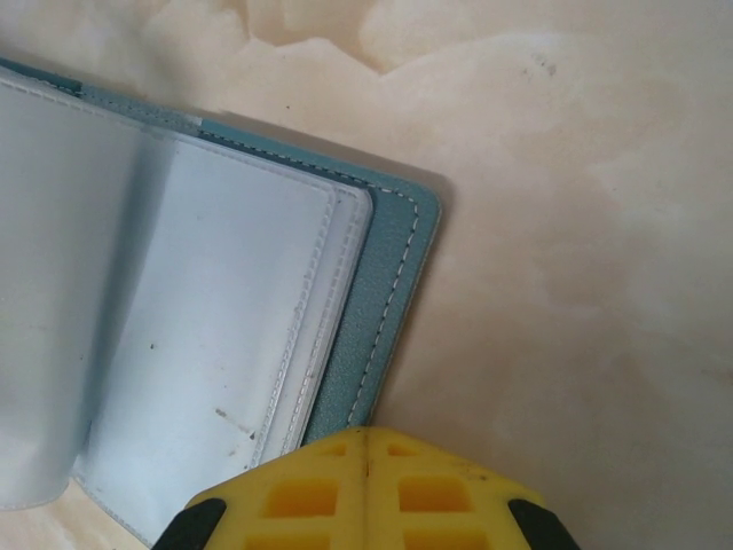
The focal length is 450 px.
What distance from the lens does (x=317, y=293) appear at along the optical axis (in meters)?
0.089

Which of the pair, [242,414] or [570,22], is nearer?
[570,22]

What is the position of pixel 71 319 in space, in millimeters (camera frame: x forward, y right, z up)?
(100, -66, -9)

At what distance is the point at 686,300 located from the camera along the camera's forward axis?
0.235 feet

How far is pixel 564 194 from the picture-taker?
0.255 ft

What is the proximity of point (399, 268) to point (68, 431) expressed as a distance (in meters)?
0.091

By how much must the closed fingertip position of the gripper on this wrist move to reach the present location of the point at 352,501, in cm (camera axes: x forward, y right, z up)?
(-3.0, -0.3, 0.4)

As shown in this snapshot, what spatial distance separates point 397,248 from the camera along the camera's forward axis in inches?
3.37

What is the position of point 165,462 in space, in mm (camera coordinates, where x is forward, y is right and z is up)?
(106, -48, -43)

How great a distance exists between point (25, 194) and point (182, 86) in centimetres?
4.2

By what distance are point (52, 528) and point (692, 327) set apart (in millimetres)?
174

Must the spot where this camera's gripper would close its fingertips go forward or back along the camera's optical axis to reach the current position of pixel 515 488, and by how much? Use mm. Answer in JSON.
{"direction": "back", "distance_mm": 27}

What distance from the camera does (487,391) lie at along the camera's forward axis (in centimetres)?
8.4

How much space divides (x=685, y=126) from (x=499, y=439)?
0.061m

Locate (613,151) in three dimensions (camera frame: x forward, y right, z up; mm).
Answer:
(74, 41, 21)

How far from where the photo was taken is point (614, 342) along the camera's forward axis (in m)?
0.076

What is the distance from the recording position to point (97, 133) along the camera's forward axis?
9.4 cm

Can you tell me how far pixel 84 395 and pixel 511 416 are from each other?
0.325 ft

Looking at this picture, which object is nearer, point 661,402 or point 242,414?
point 661,402

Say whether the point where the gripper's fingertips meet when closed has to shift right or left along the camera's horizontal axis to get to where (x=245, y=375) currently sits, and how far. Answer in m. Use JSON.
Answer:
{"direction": "left", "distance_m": 0.026}

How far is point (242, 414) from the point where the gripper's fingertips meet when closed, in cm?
2.8

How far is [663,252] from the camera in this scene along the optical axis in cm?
7.2

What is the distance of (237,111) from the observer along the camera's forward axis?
0.102 m

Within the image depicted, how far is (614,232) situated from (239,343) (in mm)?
74

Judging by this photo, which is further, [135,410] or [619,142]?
[135,410]
